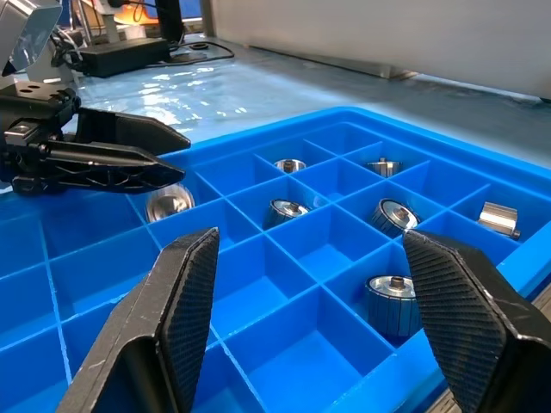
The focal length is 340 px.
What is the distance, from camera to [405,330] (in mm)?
166

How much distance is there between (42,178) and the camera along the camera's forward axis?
0.619 feet

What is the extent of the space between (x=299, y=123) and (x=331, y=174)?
0.06m

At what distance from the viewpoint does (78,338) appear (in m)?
0.15

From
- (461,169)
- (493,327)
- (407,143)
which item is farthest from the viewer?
(407,143)

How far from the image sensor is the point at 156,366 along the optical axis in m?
0.06

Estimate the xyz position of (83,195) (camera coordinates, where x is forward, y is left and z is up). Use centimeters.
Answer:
(21.8, 12.3, 0.9)

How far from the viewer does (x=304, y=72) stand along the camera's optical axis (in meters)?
0.74

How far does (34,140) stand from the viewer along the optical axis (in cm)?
18.2

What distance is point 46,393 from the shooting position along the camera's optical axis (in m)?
0.15

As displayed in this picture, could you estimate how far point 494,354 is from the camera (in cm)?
6.2

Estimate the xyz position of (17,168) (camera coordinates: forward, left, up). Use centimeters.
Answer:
(18.7, 14.3, 2.3)

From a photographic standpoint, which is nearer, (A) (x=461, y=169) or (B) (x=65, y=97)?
(B) (x=65, y=97)

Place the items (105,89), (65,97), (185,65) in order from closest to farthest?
(65,97)
(105,89)
(185,65)

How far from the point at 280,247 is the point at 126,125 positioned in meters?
0.15

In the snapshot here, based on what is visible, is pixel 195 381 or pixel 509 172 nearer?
pixel 195 381

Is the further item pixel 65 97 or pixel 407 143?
pixel 407 143

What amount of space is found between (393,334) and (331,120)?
0.21 metres

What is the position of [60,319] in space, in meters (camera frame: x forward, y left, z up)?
(0.152, 0.097, -0.050)

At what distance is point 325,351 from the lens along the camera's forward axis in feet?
0.55

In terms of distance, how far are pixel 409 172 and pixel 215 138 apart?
0.15 meters

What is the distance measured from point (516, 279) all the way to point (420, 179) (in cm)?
13.4

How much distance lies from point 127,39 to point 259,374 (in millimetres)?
1008
